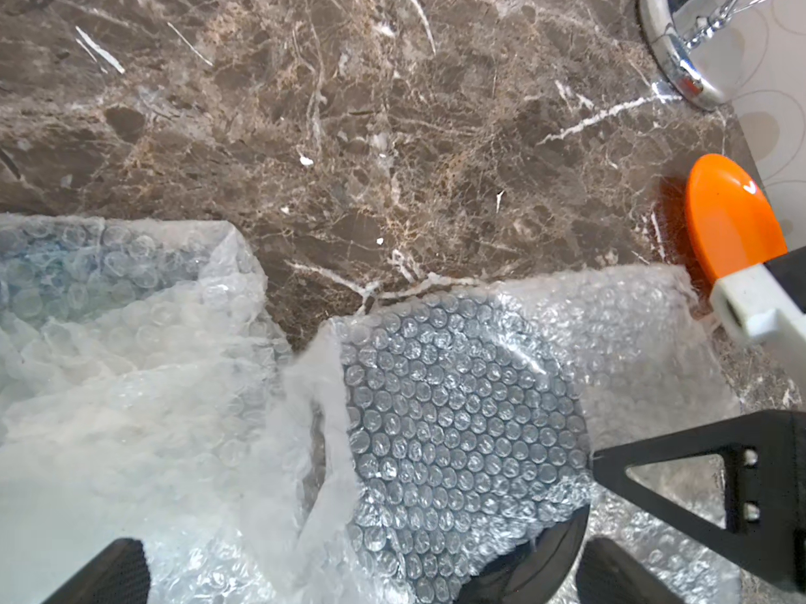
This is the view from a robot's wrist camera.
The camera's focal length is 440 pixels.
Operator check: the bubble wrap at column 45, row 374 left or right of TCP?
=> left
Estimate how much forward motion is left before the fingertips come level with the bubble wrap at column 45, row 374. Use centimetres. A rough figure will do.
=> 5
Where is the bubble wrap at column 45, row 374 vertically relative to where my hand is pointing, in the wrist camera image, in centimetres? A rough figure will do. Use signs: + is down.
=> -1
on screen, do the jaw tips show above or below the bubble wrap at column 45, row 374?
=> below
